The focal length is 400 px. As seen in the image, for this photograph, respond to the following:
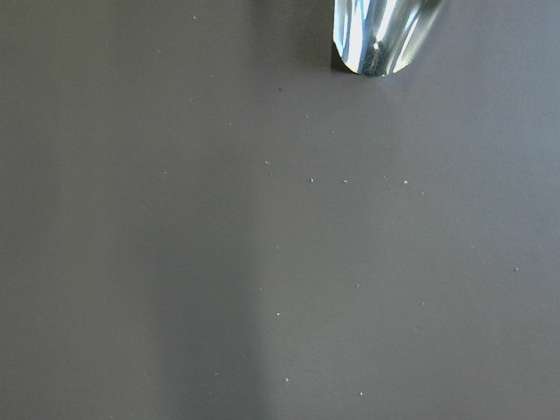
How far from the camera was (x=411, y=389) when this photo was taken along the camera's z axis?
0.364 m

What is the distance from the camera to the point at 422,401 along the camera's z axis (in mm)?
363

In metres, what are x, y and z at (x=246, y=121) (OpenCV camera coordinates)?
(-0.032, -0.080, 0.368)

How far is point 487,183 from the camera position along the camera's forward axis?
36.2 cm

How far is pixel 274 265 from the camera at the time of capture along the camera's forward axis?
36.7 cm

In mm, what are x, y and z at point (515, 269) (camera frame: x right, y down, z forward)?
(210, 55, 362)

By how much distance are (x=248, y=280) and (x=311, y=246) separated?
0.066m

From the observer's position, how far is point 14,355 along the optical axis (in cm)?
37.4

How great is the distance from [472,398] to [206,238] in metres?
0.279

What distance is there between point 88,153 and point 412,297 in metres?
0.322

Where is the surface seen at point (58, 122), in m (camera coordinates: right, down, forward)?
(-0.205, -0.080, 0.372)

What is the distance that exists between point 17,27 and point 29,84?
0.178ft

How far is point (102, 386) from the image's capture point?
37.2 cm

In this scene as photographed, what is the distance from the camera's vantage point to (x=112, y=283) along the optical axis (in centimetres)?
37.1

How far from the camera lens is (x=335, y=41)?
342 millimetres

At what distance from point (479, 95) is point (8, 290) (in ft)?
1.525

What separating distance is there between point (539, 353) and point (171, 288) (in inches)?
13.22

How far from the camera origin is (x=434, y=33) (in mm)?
362
